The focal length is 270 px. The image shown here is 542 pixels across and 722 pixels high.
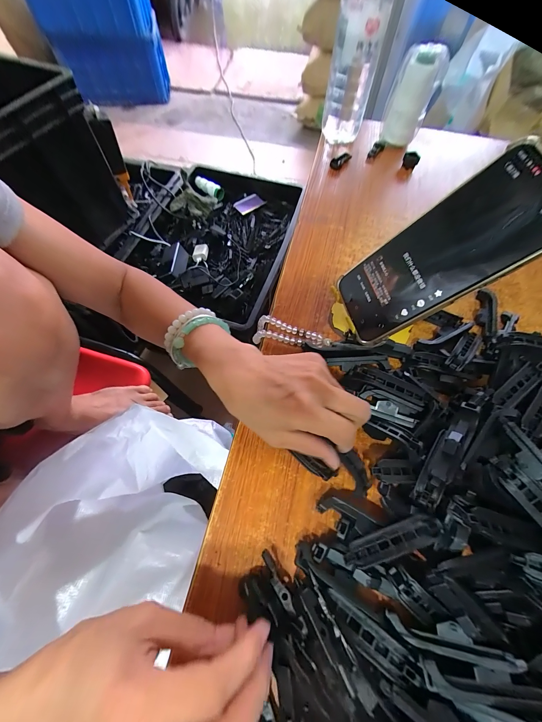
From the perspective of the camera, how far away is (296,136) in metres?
1.795

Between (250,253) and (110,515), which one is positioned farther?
(250,253)

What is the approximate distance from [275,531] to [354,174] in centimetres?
53.3

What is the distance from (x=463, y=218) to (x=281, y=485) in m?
0.264

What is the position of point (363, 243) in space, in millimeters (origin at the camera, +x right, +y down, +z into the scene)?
(129, -164, 382)

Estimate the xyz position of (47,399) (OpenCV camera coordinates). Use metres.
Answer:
(-0.230, 0.040, 0.281)

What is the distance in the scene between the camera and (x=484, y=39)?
2.440ft

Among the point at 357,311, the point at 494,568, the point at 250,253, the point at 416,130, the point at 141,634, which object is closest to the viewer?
the point at 141,634

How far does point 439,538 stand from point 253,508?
0.138m

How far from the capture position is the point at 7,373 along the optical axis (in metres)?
0.193

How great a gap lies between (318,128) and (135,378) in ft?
6.149

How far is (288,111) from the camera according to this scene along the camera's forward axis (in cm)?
180.6

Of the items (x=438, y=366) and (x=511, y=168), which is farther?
(x=438, y=366)

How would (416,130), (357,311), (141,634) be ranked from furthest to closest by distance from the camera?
(416,130) → (357,311) → (141,634)

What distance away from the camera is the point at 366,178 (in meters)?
0.453

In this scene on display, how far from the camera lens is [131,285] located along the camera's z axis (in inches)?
11.34

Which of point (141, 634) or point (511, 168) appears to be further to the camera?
point (511, 168)

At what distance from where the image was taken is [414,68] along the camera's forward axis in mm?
422

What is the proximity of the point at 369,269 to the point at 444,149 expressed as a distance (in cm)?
46.5

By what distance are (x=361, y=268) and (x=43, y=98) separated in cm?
71.3

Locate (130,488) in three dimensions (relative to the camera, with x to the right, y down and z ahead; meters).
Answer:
(-0.186, 0.169, 0.362)

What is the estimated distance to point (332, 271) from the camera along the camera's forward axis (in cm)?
35.2

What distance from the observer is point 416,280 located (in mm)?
236
